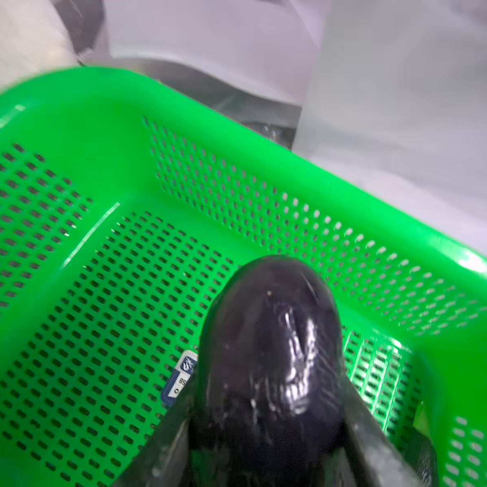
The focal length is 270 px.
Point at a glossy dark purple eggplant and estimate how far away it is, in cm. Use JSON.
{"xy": [271, 372], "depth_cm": 6.1}
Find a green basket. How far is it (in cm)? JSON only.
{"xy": [68, 230], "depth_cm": 21.5}
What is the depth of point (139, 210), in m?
0.239
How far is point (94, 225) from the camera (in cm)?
22.9
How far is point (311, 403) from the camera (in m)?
0.062
